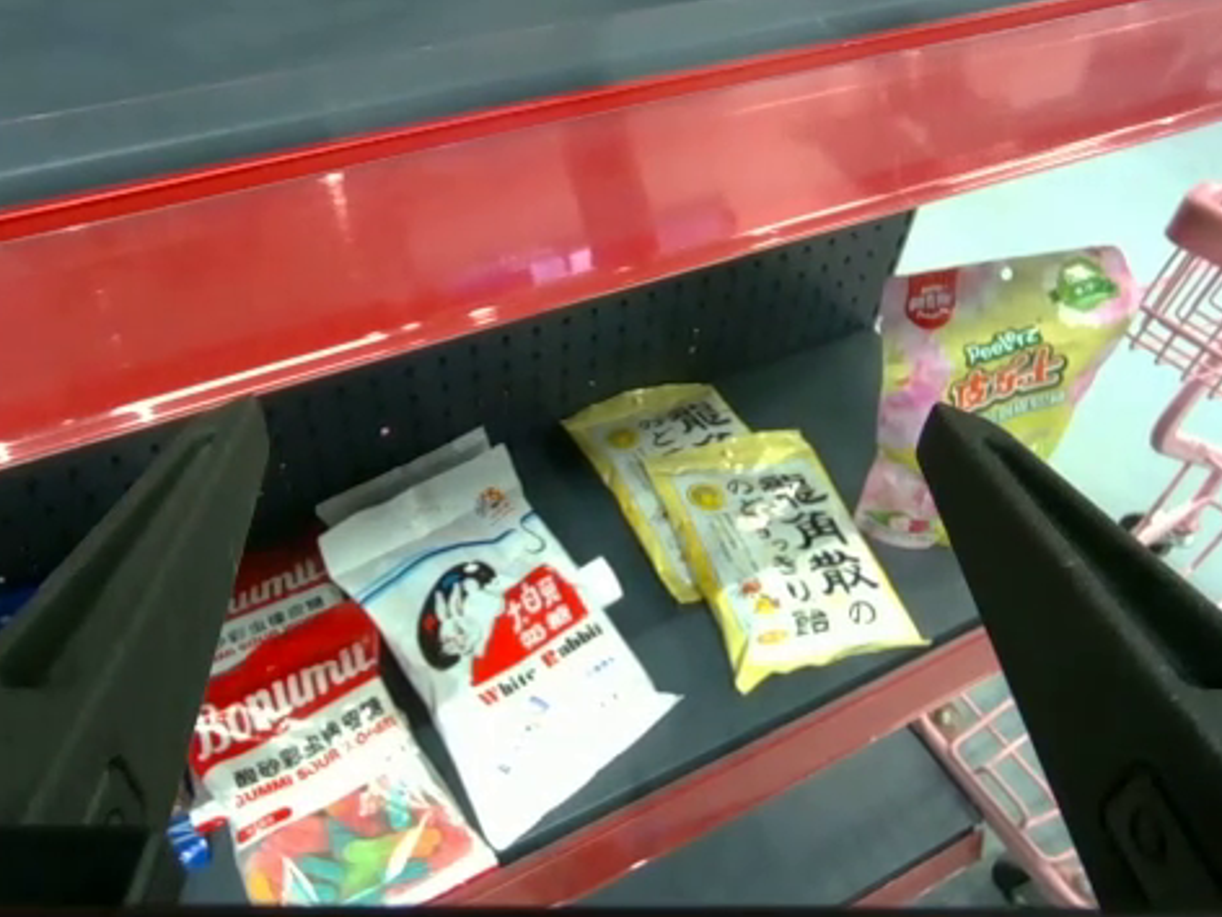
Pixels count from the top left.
5 cm: is the white bag seen at <446, 558> wider than that? (yes/no)
yes

how big is the white bag seen at <446, 558> lengthwise
approx. 21.5 cm

depth from camera for the white bag seen at <446, 558>
approx. 54.5 cm

